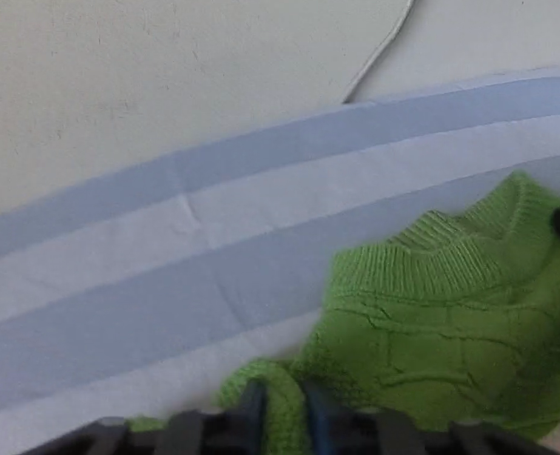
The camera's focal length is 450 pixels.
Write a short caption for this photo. A green knit sweater lies on blue and white striped fabric beside a plain off-white surface.
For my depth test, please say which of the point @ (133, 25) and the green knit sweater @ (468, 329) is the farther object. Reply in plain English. Of the point @ (133, 25) and the green knit sweater @ (468, 329), the camera is farther from the point @ (133, 25).
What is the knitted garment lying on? The striped fabric
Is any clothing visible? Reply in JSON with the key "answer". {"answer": "yes"}
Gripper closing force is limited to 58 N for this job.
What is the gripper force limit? 58 N
